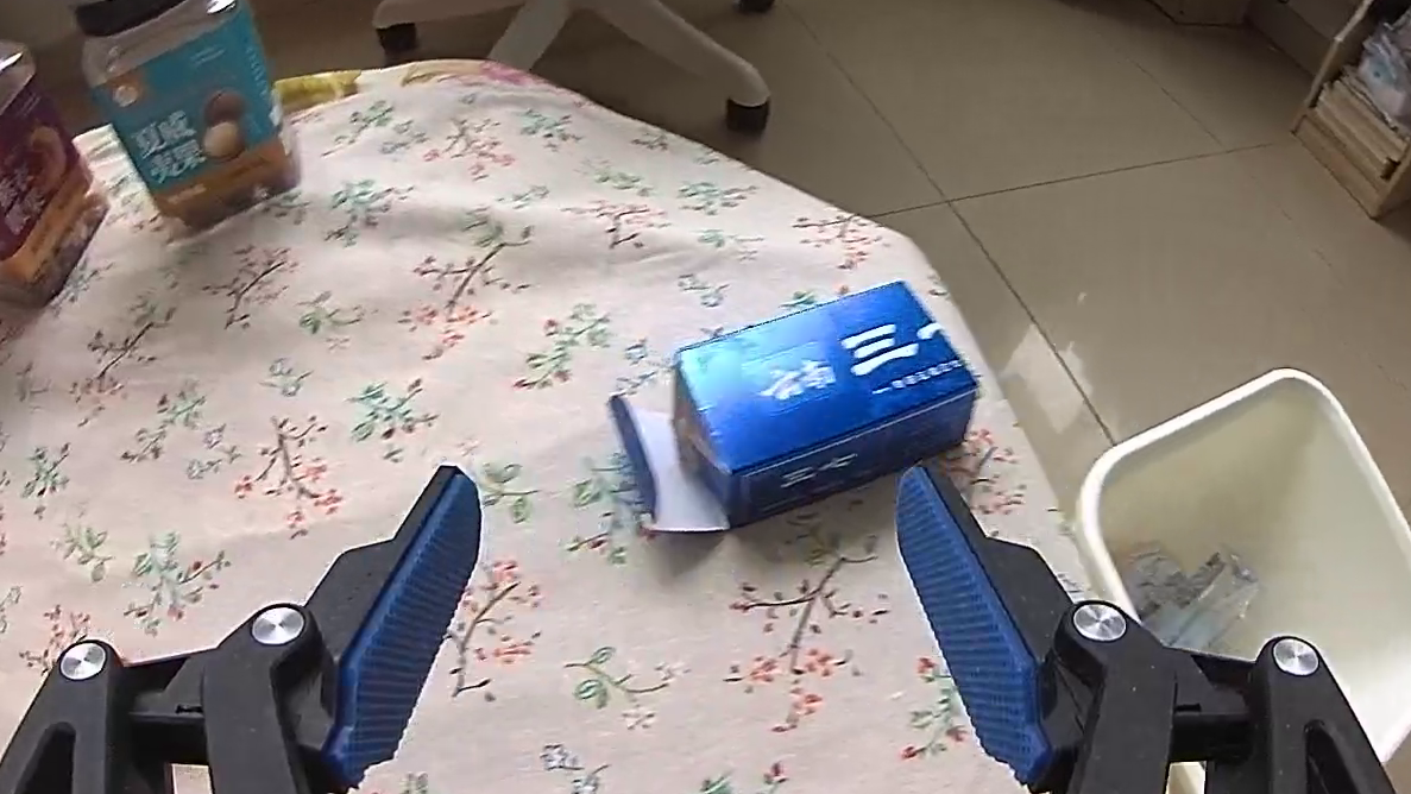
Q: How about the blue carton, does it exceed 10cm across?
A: No
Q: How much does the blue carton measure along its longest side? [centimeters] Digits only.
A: 11.5
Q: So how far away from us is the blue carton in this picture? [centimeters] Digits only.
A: 25.9
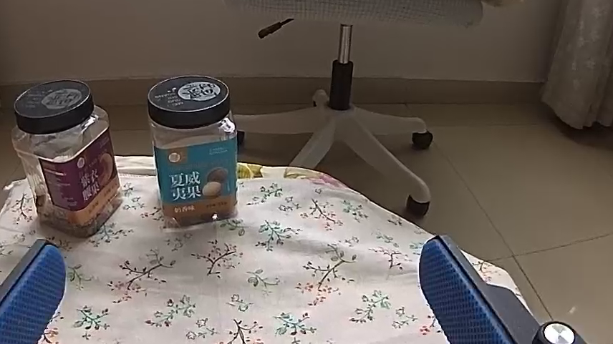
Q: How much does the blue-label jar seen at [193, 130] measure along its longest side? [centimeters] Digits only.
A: 17.5
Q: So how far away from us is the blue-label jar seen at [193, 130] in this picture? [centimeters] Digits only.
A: 47.1
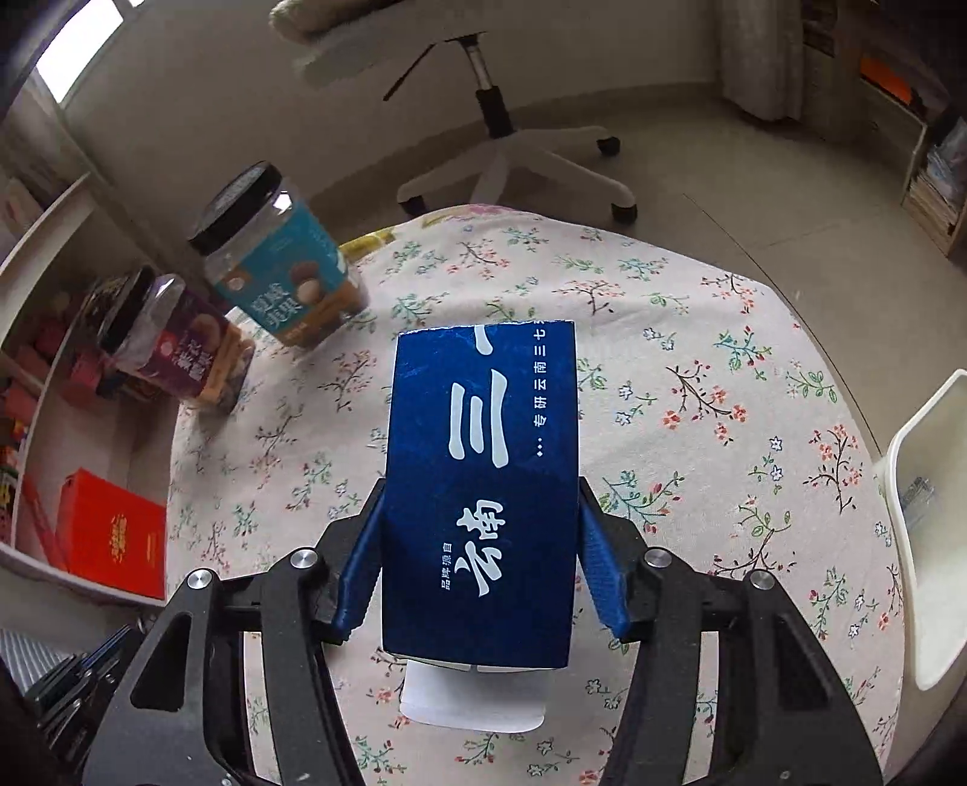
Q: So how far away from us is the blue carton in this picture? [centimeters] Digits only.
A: 10.4
